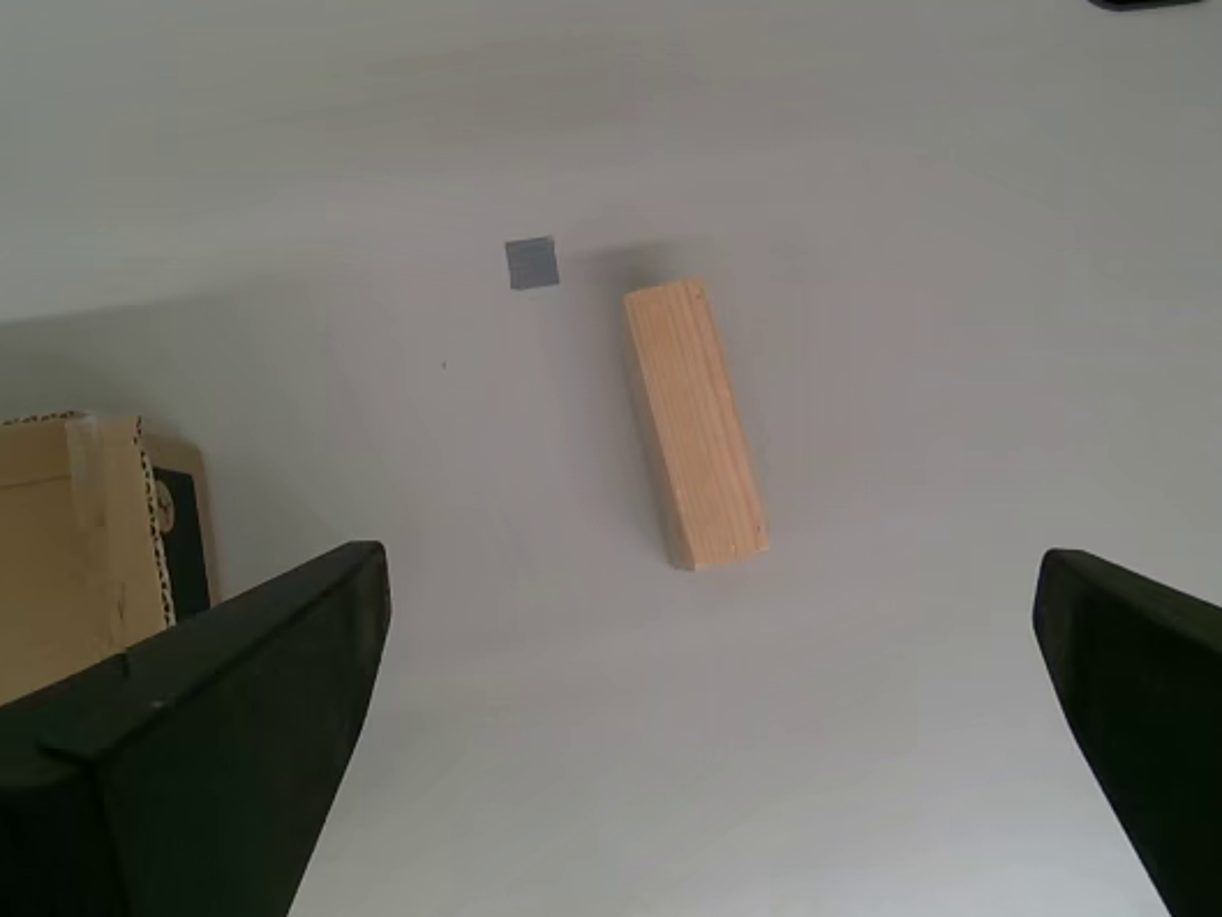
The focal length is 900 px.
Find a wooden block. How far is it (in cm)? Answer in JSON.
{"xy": [710, 495], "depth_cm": 38.0}
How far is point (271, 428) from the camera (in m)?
0.426
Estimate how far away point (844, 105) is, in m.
0.479
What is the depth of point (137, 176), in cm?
43.8
